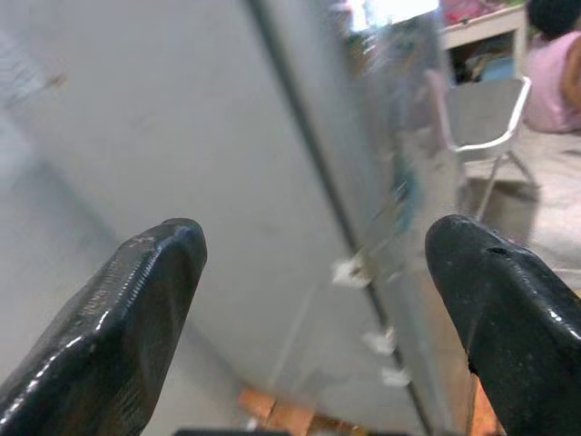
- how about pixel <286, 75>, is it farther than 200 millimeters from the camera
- Yes
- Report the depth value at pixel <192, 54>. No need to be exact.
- Approximately 282 millimeters
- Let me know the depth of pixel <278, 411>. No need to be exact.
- Approximately 835 millimeters
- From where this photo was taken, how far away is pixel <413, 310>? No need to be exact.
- Approximately 399 millimeters
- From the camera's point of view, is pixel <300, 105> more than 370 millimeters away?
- No
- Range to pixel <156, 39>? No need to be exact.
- Approximately 288 millimeters
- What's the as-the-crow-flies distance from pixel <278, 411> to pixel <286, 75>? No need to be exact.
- Approximately 785 millimeters
